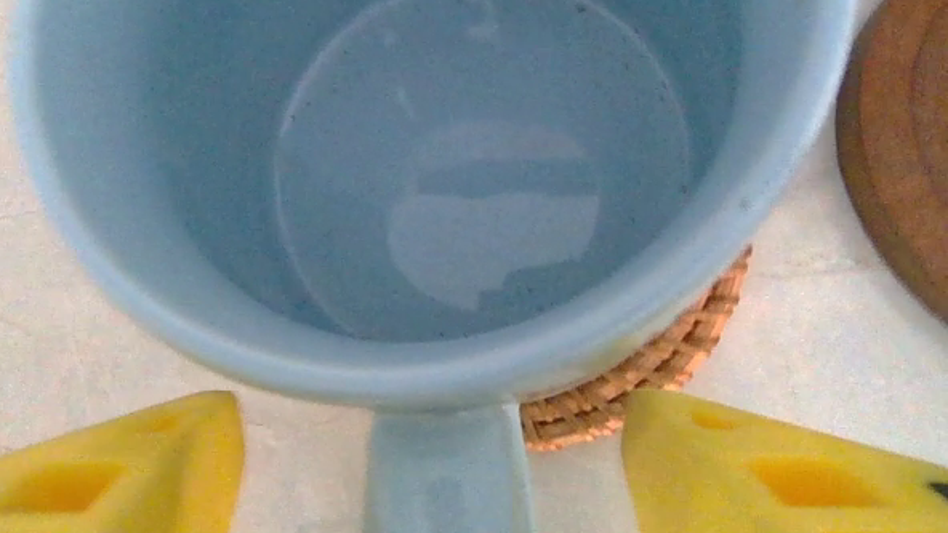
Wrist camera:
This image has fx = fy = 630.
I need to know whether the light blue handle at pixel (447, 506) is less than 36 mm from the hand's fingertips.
Yes

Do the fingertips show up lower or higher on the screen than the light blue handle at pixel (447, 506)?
Higher

